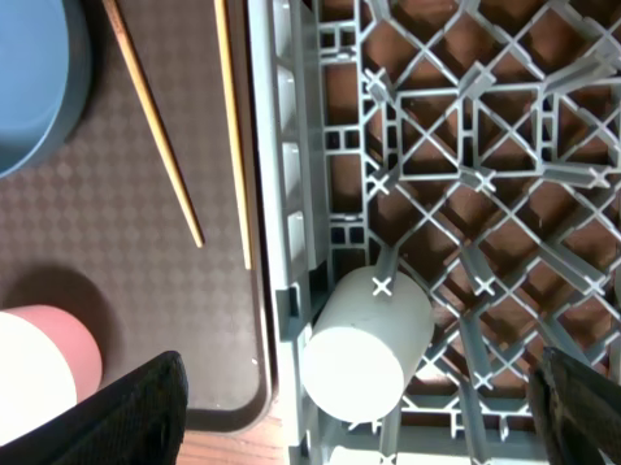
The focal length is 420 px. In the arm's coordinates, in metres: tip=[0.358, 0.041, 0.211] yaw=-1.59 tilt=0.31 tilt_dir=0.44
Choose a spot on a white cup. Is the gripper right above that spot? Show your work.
White cup: pixel (365, 348)
Going straight down, the gripper lands at: (395, 237)
Offset right in the image ≈ -0.011 m
Offset up in the image ≈ -0.047 m
Image right, in the arm's axes = (cos(yaw), sin(yaw)) = (cos(-1.59), sin(-1.59)) = (-0.019, -1.000)
Image up, in the arm's axes = (-sin(yaw), cos(yaw)) = (1.000, -0.019)
Move = offset right × image right + offset up × image up = -0.011 × (-0.019, -1.000) + (-0.047) × (1.000, -0.019) = (-0.047, 0.012) m
Target = tip + move = (0.358, 0.041) + (-0.047, 0.012) = (0.311, 0.053) m
Distance to move = √((-0.047)² + 0.012²) = 0.049 m
Lined up (within 0.02 m)? 0.049 ≥ 0.02, so no
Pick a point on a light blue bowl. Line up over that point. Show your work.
Light blue bowl: pixel (13, 40)
Going straight down, the gripper lands at: (395, 237)
Offset right in the image ≈ -0.297 m
Offset up in the image ≈ 0.147 m
Image right, in the arm's axes = (cos(yaw), sin(yaw)) = (cos(-1.59), sin(-1.59)) = (-0.019, -1.000)
Image up, in the arm's axes = (-sin(yaw), cos(yaw)) = (1.000, -0.019)
Move = offset right × image right + offset up × image up = -0.297 × (-0.019, -1.000) + 0.147 × (1.000, -0.019) = (0.153, 0.294) m
Target = tip + move = (0.358, 0.041) + (0.153, 0.294) = (0.511, 0.335) m
Distance to move = √(0.153² + 0.294²) = 0.331 m
Lined up before the move (within 0.02 m)? 0.331 ≥ 0.02, so no
